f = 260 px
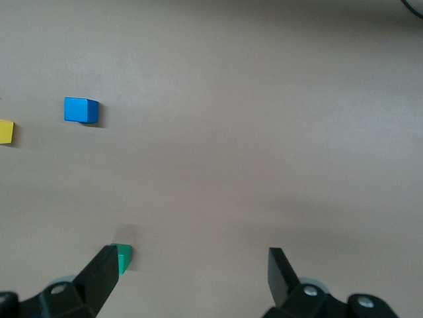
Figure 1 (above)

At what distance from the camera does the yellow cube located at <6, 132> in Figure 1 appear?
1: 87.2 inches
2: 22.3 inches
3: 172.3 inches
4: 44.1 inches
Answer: 2
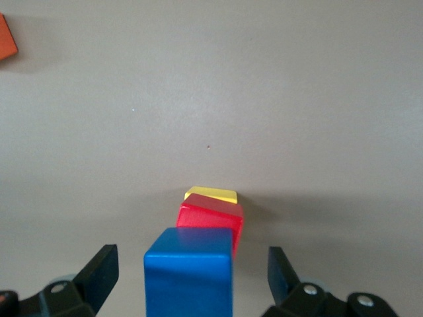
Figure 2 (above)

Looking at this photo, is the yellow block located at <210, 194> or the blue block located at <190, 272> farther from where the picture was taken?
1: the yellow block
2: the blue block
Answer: 1
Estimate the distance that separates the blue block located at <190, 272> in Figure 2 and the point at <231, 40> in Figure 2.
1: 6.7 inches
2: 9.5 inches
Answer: 2
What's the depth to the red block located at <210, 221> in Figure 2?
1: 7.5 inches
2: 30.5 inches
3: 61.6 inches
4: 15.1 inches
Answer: 1
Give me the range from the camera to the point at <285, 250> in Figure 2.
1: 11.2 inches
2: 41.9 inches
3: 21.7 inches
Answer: 1
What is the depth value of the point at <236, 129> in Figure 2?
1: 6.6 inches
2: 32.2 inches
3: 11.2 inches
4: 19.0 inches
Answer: 3
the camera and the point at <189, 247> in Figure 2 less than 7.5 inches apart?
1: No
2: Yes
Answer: 2
